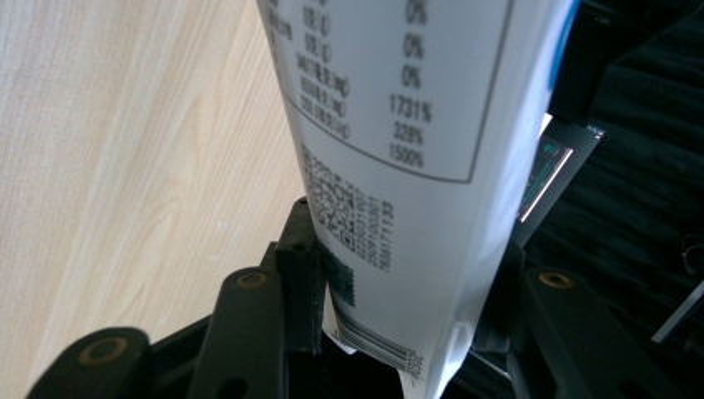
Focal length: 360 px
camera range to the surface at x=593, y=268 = 213.1 centimeters
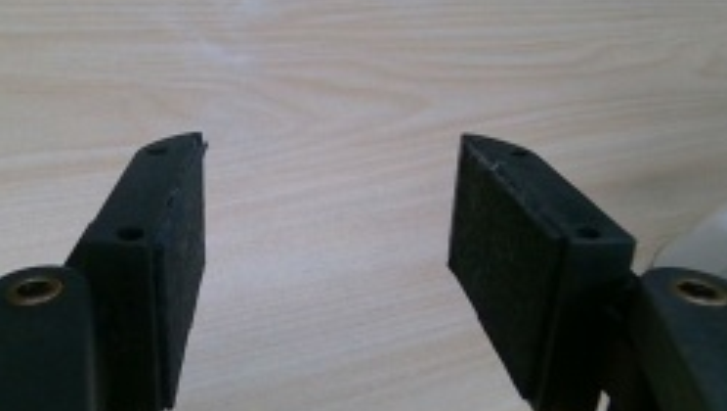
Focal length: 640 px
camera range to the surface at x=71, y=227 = 19.2 centimeters
